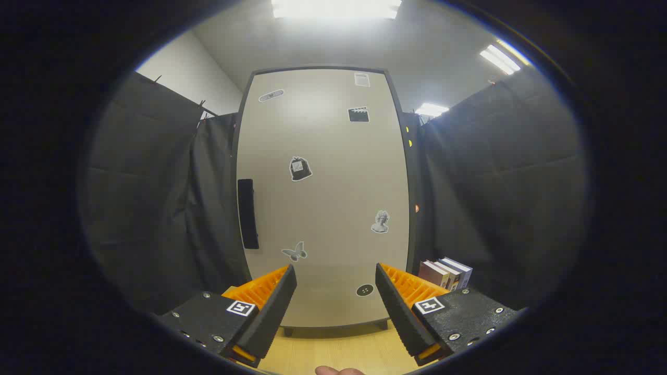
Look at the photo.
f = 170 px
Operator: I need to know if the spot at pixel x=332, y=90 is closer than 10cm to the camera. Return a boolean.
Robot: False
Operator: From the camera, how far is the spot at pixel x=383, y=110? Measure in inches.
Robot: ~13in
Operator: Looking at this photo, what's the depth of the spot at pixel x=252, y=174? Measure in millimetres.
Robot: ~296mm
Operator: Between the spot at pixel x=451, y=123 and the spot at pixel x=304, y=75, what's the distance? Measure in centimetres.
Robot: ~85cm
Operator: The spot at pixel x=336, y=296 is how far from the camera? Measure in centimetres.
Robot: ~31cm
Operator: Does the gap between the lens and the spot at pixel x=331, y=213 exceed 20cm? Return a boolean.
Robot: True
